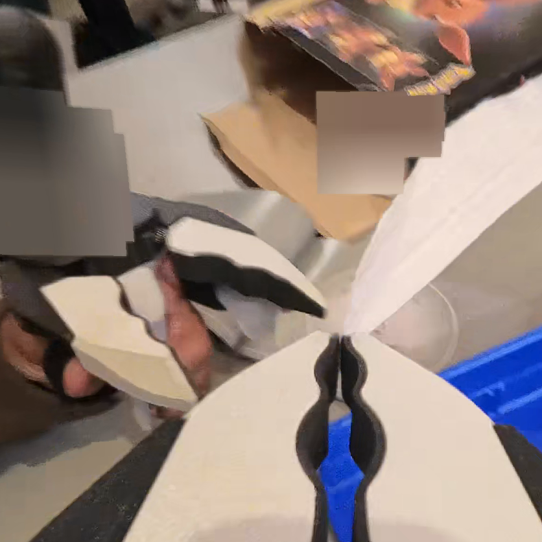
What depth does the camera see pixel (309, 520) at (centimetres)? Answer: roughly 7.1cm
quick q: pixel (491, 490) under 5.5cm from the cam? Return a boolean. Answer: false
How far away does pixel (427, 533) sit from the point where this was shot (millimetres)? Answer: roughly 66mm
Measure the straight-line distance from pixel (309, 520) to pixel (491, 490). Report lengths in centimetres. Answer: roughly 2.9cm
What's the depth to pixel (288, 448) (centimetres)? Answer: roughly 8.5cm
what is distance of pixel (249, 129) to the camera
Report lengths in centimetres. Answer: roughly 59.4cm
